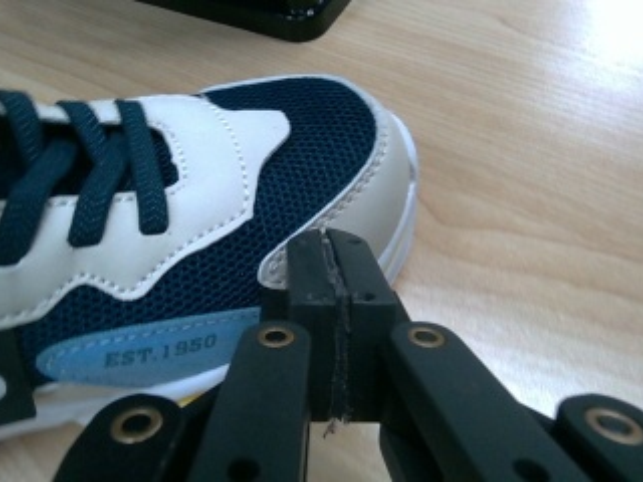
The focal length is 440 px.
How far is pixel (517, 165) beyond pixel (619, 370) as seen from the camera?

3.6 centimetres

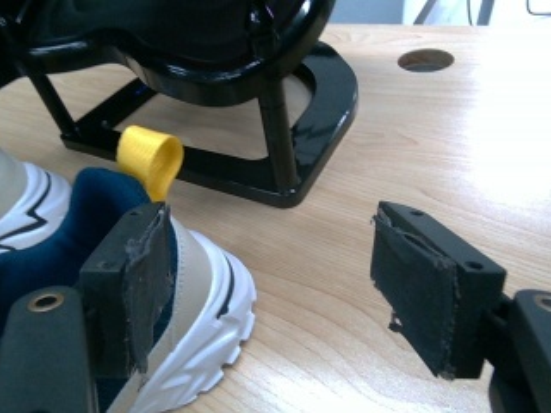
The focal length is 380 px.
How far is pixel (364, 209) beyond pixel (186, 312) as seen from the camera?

9.4 centimetres

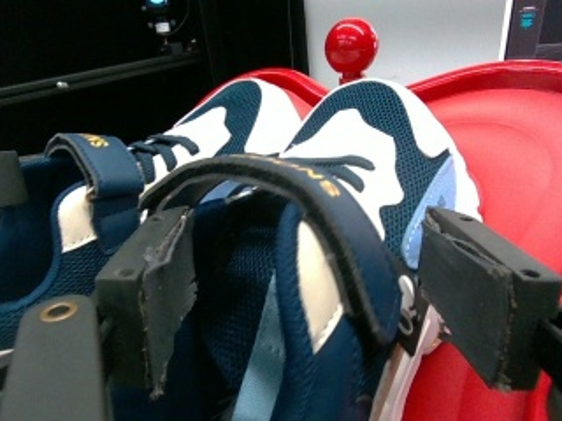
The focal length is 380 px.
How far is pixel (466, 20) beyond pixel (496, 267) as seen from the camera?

119.9 centimetres

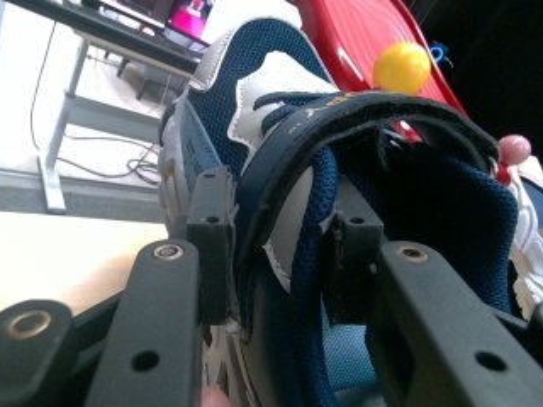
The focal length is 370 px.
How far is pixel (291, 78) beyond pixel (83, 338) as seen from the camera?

8.5 centimetres

